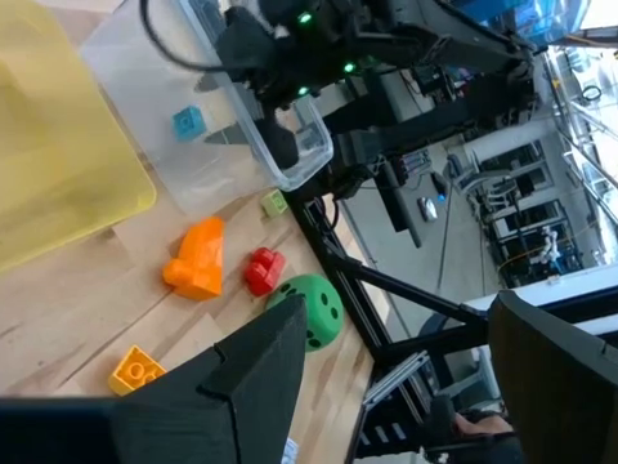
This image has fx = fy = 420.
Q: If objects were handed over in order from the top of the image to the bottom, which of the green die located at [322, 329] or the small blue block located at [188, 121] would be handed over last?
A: The green die
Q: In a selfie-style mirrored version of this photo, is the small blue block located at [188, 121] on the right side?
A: Yes
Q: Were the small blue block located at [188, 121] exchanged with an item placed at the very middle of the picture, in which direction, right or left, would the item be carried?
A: Left
